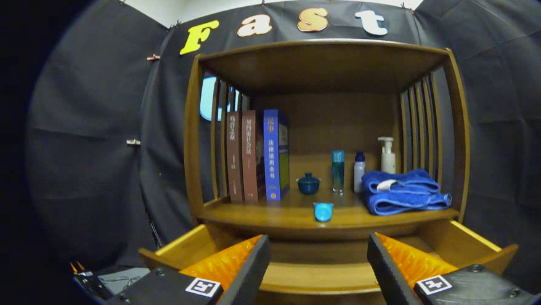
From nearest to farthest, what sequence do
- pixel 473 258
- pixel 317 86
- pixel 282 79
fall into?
1. pixel 473 258
2. pixel 282 79
3. pixel 317 86

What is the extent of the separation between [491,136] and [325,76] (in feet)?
2.590

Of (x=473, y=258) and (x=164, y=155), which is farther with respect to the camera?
(x=164, y=155)

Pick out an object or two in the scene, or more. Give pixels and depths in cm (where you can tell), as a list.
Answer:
- pulled-out drawer (315, 279)
- small blue cup (322, 212): 34.6 cm

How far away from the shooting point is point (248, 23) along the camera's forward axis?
3.635ft

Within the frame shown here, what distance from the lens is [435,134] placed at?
1.237 feet

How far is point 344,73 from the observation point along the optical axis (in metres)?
0.453

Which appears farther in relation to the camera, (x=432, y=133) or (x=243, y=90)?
(x=243, y=90)

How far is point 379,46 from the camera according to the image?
29.1cm

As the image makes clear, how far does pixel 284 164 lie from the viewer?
597 millimetres

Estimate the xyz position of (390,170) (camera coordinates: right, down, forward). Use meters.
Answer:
(0.343, 0.058, 0.504)

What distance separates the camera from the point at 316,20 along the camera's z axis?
3.289ft

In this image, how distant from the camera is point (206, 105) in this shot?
1.115 meters

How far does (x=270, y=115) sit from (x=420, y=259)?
1.622 feet

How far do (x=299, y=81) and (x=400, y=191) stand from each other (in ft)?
1.376

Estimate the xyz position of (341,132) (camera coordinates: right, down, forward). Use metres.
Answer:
(0.233, -0.078, 0.635)

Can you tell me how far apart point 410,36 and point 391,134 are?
954 mm

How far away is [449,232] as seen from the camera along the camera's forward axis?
0.789ft
